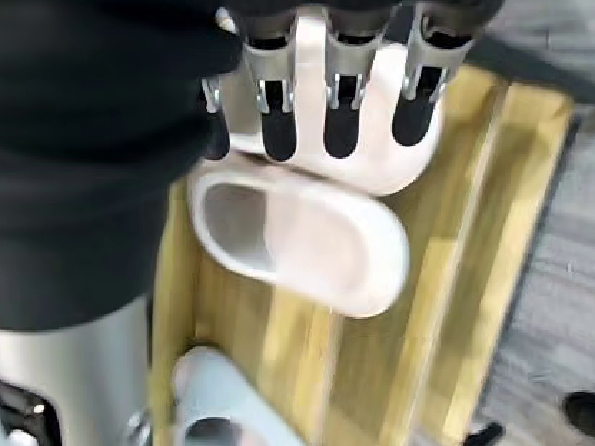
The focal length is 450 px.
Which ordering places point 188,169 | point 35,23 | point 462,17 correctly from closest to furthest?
point 35,23
point 188,169
point 462,17

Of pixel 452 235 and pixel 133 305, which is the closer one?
pixel 133 305

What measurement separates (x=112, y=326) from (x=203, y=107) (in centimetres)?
3.5

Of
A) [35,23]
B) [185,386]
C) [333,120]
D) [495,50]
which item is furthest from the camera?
[185,386]

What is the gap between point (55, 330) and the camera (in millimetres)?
58

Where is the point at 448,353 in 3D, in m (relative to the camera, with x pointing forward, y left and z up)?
(0.684, -0.222, -0.195)

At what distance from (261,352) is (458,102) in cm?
30.7

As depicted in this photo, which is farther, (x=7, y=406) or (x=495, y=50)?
(x=495, y=50)

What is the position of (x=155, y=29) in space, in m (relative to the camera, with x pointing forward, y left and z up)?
(0.049, 0.015, 0.021)

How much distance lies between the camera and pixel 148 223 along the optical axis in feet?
0.201

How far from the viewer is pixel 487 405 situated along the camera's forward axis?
73.1cm

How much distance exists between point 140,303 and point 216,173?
29.1cm

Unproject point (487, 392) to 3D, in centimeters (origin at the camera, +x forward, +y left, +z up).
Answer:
(73.1, -29.6, -26.8)

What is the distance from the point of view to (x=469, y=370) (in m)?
0.671

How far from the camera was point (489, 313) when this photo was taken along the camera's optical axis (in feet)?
2.137

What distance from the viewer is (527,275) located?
682mm

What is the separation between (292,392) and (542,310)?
0.439m

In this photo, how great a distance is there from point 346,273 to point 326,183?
66 mm

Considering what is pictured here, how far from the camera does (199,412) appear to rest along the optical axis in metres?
0.415

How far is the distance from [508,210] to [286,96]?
21.52 inches

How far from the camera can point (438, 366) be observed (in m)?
0.694

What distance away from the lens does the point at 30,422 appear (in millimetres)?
67

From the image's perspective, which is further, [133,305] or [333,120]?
[333,120]
